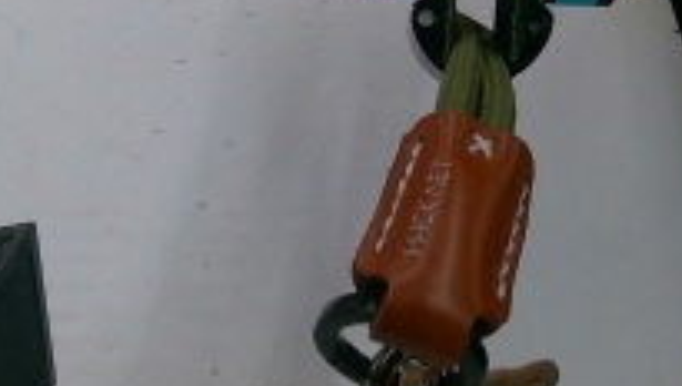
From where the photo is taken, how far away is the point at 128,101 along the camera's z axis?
1.023 ft

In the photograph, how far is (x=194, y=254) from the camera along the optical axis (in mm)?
265

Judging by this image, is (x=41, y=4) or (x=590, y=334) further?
(x=41, y=4)

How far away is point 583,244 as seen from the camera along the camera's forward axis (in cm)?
26.4

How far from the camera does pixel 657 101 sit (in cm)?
30.5

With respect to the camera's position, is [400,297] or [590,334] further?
[590,334]

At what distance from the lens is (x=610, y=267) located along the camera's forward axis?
25.8cm

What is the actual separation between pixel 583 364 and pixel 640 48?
0.157 meters

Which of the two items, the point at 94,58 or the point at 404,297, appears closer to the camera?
the point at 404,297

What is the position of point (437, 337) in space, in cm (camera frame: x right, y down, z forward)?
(1.4, 2.0, 10.2)

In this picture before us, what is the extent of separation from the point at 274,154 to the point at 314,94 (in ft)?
0.120

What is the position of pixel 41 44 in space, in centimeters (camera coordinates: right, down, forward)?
(-14.1, -6.9, 33.6)

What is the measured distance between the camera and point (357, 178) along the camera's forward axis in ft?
0.934

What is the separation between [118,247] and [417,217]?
7.26 inches

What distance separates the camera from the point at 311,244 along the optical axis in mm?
266

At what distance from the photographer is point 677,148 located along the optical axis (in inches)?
11.43

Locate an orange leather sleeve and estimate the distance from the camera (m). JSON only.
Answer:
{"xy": [450, 231], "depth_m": 0.107}

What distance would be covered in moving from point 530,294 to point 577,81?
108 millimetres
